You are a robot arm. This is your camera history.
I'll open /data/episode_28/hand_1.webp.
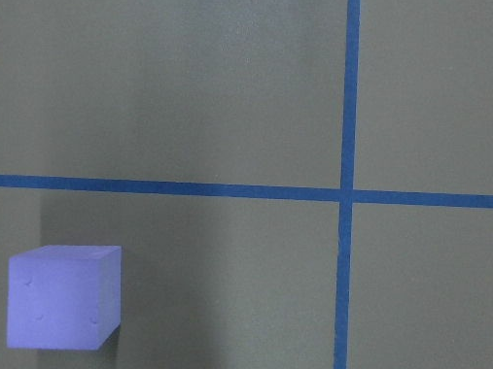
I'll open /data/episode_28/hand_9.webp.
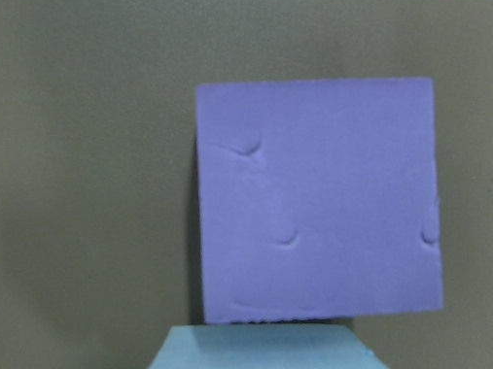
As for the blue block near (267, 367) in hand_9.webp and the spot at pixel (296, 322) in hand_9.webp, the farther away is the spot at pixel (296, 322) in hand_9.webp.
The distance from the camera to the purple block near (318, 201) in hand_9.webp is 106 millimetres.
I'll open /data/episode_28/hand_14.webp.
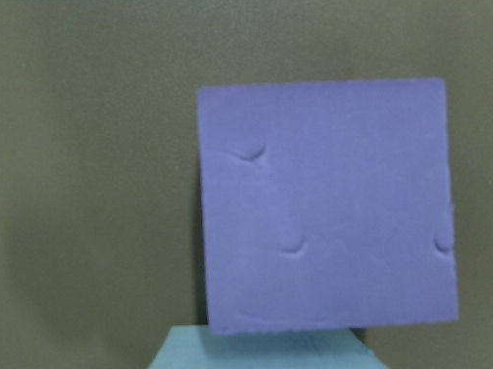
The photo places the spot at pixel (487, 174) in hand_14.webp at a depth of 178 millimetres.
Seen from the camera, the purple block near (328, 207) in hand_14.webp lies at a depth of 110 millimetres.
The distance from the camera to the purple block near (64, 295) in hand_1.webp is 292 millimetres.
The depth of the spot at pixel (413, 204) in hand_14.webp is 112 millimetres.
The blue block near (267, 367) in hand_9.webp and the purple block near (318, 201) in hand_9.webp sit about 42 millimetres from each other.
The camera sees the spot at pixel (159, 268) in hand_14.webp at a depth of 168 millimetres.
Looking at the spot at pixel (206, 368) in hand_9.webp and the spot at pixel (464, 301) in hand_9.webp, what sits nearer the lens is the spot at pixel (206, 368) in hand_9.webp.
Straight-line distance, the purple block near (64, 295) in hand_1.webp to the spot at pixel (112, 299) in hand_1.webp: 43 millimetres.
